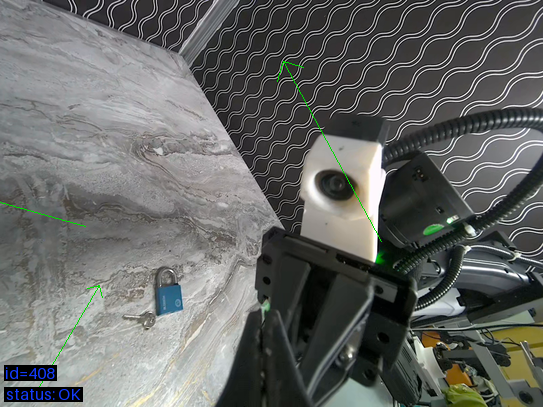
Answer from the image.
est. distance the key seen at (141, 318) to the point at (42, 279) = 119 mm
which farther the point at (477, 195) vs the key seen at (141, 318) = the point at (477, 195)
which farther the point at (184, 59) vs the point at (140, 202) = the point at (184, 59)
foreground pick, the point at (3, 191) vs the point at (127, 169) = the point at (3, 191)
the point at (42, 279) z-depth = 249 mm
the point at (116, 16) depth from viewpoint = 518 mm
